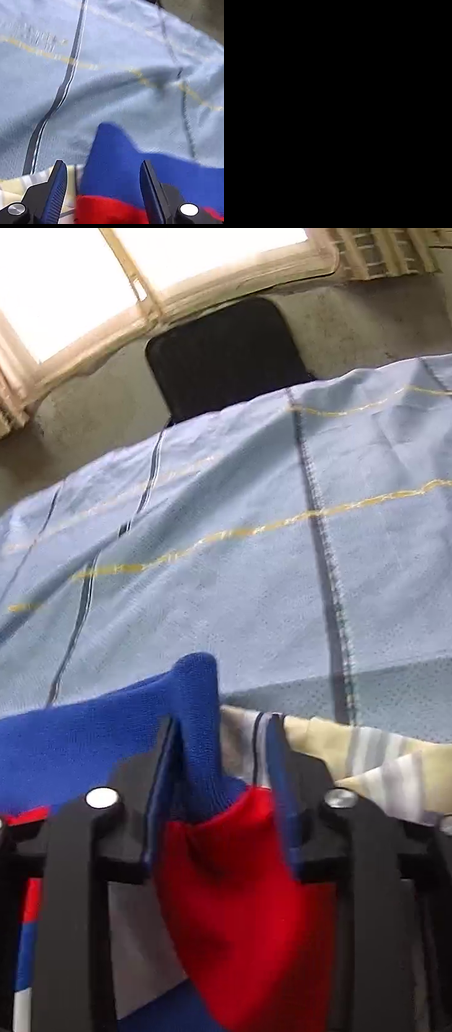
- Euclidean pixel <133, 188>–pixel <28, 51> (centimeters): 17.4
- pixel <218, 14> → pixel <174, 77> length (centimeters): 116.4
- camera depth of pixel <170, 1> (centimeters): 115.9
